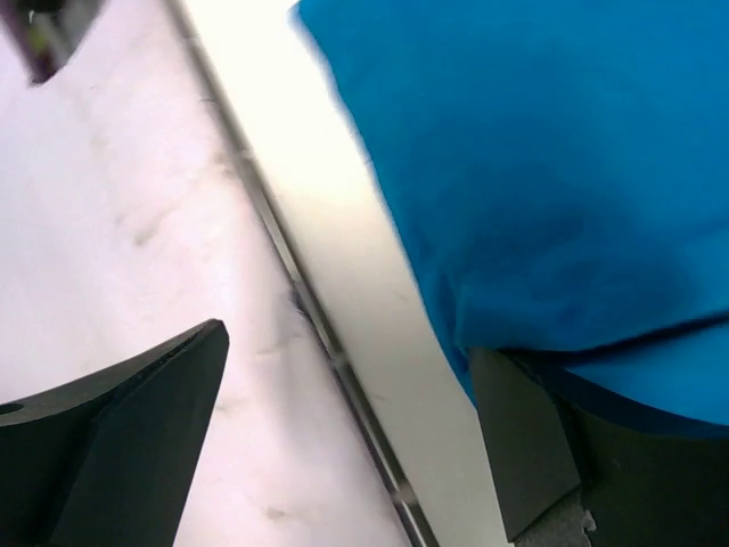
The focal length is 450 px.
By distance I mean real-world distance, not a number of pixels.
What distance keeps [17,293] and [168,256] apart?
186 mm

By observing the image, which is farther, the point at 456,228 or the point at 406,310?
the point at 406,310

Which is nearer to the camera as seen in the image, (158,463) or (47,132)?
(158,463)

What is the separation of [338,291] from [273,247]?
3.4 centimetres

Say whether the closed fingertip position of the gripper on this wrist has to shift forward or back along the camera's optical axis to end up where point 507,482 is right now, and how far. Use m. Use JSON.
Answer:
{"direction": "back", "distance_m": 0.041}

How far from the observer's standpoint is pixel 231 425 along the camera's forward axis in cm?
23.4

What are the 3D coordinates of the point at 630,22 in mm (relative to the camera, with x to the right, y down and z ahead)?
(63, -61, 105)

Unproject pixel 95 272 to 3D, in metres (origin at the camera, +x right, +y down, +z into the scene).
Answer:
(-0.159, -0.004, 0.261)

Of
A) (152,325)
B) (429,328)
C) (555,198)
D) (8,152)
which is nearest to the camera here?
(555,198)

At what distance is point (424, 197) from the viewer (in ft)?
0.465

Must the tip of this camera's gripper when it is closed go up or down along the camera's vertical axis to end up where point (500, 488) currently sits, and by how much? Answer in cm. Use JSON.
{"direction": "down", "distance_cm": 3.7}

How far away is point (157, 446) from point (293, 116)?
0.121 m

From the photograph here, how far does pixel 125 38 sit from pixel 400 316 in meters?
0.173

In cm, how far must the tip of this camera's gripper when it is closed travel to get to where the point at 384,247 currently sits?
3.4

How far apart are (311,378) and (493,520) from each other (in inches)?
3.61

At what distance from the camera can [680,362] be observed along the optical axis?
4.56 inches

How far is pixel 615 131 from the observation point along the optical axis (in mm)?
112

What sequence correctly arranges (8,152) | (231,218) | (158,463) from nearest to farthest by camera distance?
(158,463)
(231,218)
(8,152)

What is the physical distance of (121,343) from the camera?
26.8 cm

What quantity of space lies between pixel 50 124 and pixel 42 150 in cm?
2.0

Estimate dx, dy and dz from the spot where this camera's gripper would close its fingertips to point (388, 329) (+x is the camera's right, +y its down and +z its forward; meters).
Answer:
(0.016, 0.002, 0.022)

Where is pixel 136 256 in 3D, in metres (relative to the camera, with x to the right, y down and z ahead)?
(-0.122, -0.012, 0.236)

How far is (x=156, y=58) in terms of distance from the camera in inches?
7.49

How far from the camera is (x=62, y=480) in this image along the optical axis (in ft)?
0.225

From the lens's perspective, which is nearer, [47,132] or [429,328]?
[429,328]

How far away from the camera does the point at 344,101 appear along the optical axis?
0.150 meters

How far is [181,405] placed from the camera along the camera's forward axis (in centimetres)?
11.3
